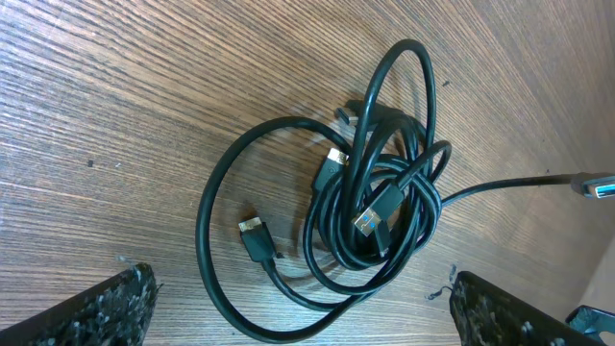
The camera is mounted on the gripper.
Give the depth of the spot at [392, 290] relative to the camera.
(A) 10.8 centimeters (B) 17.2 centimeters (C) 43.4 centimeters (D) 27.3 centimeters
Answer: (D) 27.3 centimeters
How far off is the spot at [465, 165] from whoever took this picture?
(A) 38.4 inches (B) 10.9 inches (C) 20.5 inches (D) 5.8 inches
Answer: (B) 10.9 inches
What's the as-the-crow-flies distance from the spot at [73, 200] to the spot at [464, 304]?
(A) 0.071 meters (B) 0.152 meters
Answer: (B) 0.152 meters
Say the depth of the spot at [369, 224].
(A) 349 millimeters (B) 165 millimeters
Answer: (B) 165 millimeters
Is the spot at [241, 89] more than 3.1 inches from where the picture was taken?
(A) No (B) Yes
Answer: (B) Yes
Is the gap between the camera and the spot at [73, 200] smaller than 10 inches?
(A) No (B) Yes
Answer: (B) Yes
